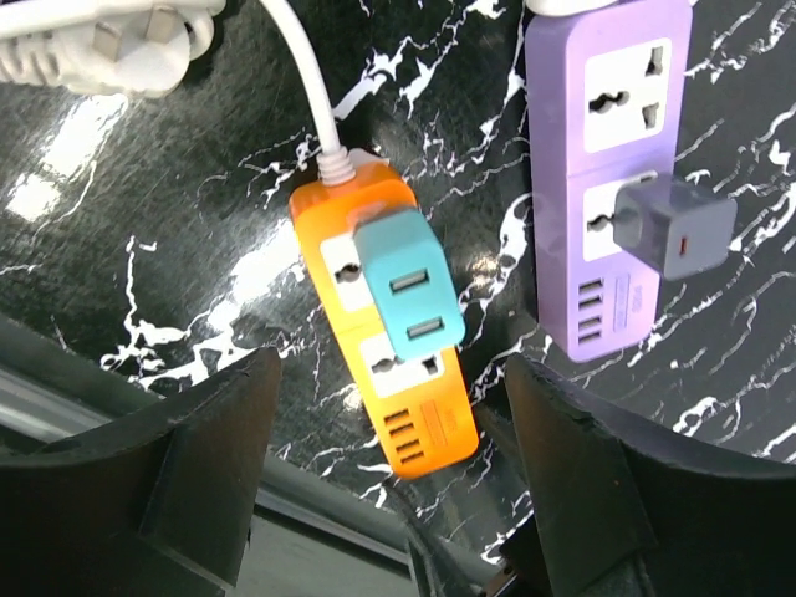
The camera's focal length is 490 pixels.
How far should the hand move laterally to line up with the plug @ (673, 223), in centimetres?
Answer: To line the gripper up with the plug @ (673, 223), it needs to move 10.0 centimetres to the right.
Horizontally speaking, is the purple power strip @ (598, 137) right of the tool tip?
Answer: yes
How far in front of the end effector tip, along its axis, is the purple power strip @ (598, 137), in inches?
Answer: The fingertips would draw even with the purple power strip @ (598, 137) after a forward move of 3.4 inches.
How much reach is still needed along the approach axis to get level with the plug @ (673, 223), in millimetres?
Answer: The approach depth from the fingertips to the plug @ (673, 223) is about 53 millimetres.
